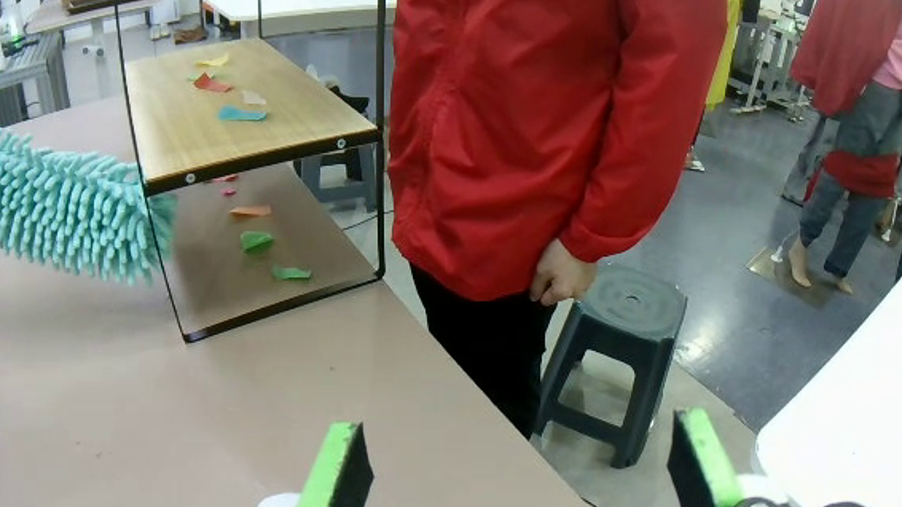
1. Pushing the dark stool at <628, 321> from its right side in the image, would it travel toward the middle or the edge of the photo?
the middle
2. If an object sitting exactly at the photo's centre swapped places with the dark stool at <628, 321>, which way would that object move, right or left?
right
